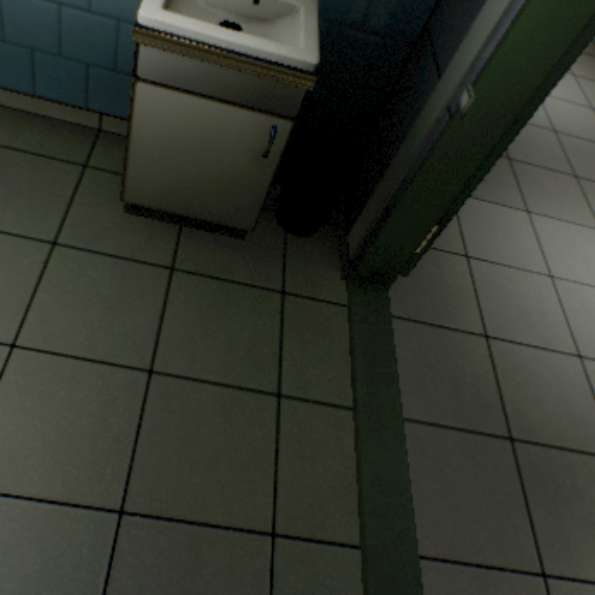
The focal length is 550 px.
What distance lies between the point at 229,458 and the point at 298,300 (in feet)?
2.59

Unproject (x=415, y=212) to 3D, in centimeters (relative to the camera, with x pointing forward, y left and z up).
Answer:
(225, -46, 35)

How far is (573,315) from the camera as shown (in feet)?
9.83

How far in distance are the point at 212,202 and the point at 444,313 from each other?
123cm

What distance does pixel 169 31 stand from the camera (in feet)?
5.48

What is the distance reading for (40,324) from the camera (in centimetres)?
199

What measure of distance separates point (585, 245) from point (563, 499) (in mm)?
1682

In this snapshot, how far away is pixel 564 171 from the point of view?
3.85 m

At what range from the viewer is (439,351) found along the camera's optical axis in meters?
2.56

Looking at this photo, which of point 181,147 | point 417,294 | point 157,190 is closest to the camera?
point 181,147

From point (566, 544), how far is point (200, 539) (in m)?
1.38

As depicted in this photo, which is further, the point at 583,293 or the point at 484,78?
the point at 583,293

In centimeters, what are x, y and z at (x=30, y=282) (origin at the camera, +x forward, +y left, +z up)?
(207, 106, 6)

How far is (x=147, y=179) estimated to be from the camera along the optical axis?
7.28ft

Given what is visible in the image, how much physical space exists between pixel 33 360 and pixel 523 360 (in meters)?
2.14

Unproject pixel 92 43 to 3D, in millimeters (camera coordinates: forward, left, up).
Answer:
(2325, 924, 1138)

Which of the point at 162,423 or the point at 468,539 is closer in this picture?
the point at 162,423

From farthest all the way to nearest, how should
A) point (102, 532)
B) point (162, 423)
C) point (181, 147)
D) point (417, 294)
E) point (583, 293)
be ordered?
point (583, 293)
point (417, 294)
point (181, 147)
point (162, 423)
point (102, 532)

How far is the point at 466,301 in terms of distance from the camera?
2.80m

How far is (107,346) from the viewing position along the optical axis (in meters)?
2.03

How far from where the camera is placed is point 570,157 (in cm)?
399

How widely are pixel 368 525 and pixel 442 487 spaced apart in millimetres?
373

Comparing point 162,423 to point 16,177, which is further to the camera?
point 16,177
